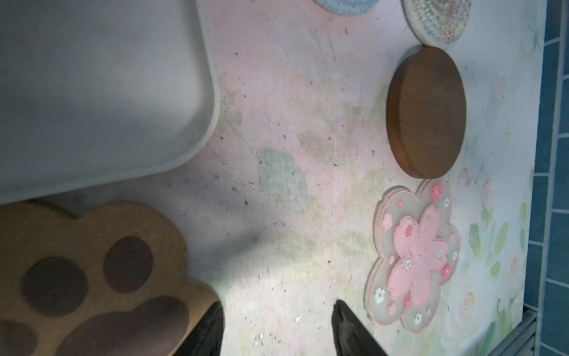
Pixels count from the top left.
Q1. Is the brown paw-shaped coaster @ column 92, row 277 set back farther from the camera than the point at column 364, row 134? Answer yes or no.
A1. no

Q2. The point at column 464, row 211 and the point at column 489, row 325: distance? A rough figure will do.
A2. about 202 millimeters

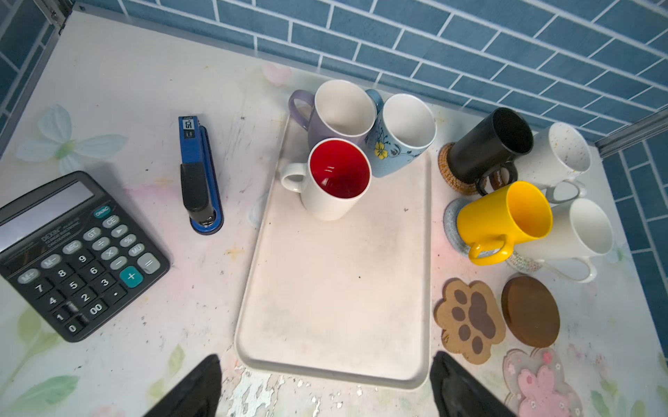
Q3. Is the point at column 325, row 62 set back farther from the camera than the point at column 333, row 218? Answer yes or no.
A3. yes

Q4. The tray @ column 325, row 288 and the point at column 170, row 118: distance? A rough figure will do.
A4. about 335 millimeters

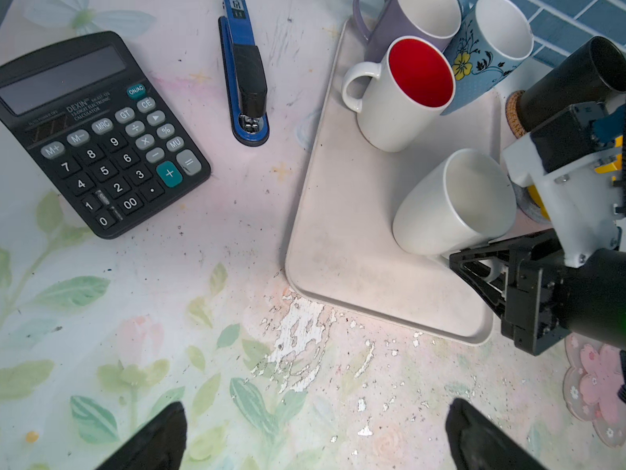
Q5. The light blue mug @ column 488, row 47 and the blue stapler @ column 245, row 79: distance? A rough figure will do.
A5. about 262 millimeters

